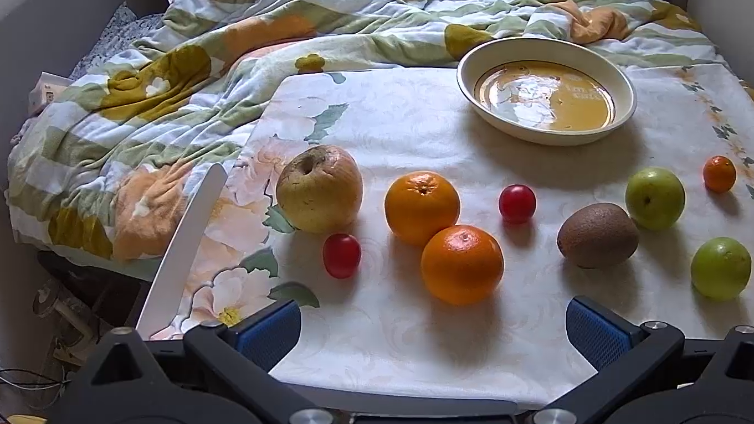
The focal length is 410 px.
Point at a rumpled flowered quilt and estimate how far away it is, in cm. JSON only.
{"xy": [266, 14], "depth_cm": 89.5}
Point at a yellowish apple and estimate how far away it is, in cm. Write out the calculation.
Location: (319, 196)
Edge pixels: (311, 233), (328, 145)
Span in pixels = √((328 − 311)² + (233 − 145)²) = 90 px
Real span ≈ 7.0 cm
Depth = focal length × real span / span in pixels = 410 × 7.0 / 90 = 31.9 cm
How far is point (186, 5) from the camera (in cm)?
93.3
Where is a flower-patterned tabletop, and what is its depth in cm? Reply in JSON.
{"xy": [410, 130], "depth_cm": 42.2}
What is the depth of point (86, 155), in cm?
67.9
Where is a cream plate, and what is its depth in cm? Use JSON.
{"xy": [626, 86], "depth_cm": 41.6}
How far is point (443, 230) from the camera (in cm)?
29.0
